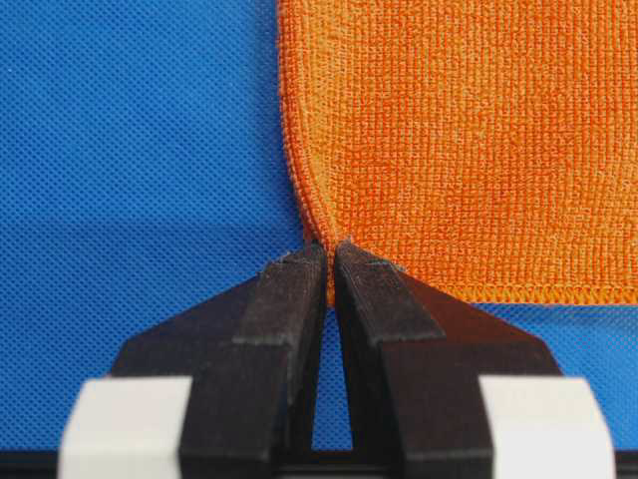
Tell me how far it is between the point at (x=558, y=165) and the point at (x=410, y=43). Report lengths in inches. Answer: 2.1 in
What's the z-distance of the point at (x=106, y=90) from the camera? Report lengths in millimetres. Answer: 162 mm
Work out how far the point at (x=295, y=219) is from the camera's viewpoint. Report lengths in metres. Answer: 0.164 m
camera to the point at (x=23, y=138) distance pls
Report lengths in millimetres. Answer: 162 mm
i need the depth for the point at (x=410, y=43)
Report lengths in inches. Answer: 6.8 in
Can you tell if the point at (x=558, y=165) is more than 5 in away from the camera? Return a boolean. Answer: True
